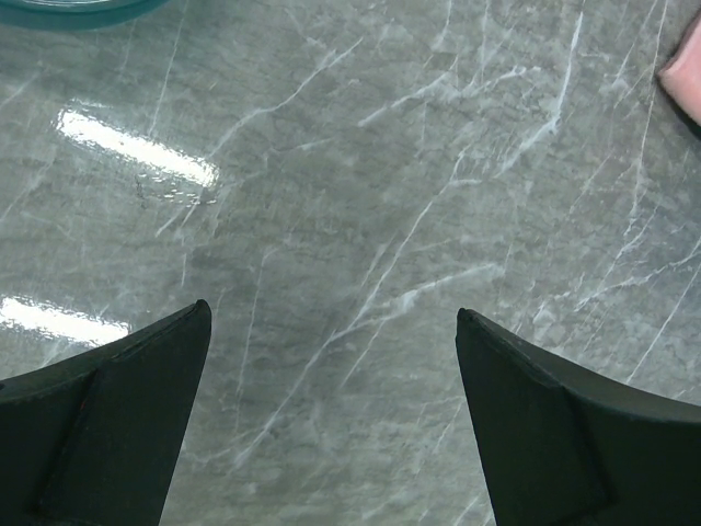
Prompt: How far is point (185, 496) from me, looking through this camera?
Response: About 0.279 metres.

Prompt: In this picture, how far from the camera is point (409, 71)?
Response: Somewhere near 0.303 metres.

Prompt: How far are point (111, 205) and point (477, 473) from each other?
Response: About 0.349 metres, straight-line.

